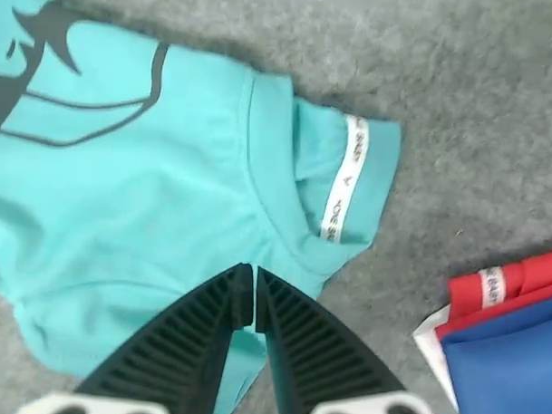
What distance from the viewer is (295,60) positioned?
0.189 meters

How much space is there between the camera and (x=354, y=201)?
0.637 ft

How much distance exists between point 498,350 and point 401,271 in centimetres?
5.9

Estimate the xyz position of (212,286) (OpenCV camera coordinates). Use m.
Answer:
(-0.018, 0.023, 0.118)

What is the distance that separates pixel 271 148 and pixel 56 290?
130mm

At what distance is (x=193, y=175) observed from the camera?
0.191m

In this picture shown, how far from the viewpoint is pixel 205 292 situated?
0.378ft

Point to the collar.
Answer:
(346, 178)

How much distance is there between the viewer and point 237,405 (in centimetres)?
24.8

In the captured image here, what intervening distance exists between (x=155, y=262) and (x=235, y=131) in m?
0.079

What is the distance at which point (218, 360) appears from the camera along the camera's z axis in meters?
0.104

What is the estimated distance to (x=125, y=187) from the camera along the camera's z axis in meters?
0.195

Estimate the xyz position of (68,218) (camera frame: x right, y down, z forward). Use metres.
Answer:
(-0.100, 0.006, 0.199)

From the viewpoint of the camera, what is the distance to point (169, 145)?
7.40 inches

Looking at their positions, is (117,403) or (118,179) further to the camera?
(118,179)

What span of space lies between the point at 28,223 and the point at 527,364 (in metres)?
0.244

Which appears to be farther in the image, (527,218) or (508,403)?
(527,218)

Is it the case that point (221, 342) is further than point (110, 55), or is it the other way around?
point (110, 55)
